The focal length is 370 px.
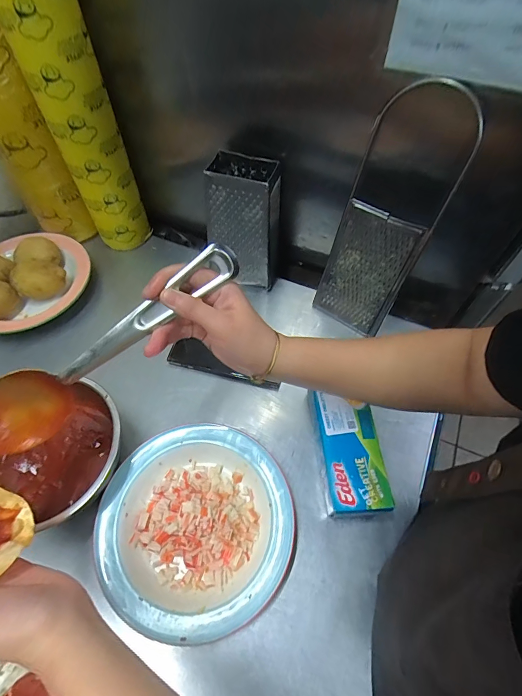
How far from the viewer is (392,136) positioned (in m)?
0.566

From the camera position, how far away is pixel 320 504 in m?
0.434

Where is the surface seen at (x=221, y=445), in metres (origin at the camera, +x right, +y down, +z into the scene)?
(-0.048, 0.118, 0.446)

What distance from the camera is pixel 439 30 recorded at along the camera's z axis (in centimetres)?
34.1

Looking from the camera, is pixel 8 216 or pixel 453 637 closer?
pixel 453 637

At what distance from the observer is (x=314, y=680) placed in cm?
35.5

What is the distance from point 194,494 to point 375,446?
213 mm

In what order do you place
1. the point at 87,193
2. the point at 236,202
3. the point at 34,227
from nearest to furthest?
the point at 236,202
the point at 87,193
the point at 34,227

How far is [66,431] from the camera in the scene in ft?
1.510

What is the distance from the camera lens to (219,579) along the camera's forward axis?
0.386 m

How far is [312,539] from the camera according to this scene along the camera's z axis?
41.5 centimetres

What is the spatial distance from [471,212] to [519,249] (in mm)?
107

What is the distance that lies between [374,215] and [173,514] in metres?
0.425

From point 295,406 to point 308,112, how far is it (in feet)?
3.347

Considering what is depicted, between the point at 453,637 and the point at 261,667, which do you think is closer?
the point at 453,637

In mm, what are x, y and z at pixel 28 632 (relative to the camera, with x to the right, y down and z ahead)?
(-154, 188, 241)

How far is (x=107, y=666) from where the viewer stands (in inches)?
9.57

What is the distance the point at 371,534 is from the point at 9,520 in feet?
1.183

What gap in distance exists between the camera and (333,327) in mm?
571

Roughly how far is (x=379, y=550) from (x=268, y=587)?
13.1 cm

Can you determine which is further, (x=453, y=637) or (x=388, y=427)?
(x=388, y=427)

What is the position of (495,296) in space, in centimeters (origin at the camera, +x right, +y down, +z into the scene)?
(36.5, -8.0, 57.2)

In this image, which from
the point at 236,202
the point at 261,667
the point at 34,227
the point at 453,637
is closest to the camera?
the point at 453,637
